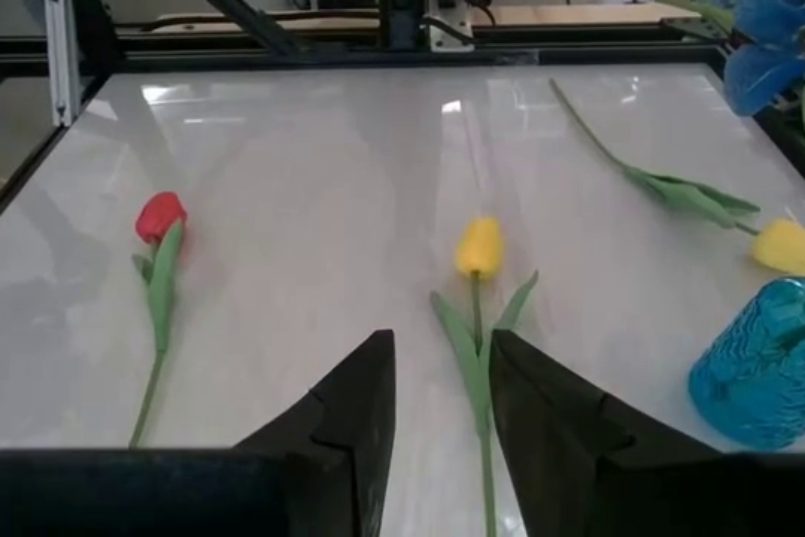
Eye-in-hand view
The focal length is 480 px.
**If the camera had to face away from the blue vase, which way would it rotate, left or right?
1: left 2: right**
1

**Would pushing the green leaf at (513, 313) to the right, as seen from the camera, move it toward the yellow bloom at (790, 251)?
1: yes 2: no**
1

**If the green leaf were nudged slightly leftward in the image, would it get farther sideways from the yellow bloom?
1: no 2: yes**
2

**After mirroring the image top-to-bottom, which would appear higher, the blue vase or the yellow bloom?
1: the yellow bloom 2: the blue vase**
2

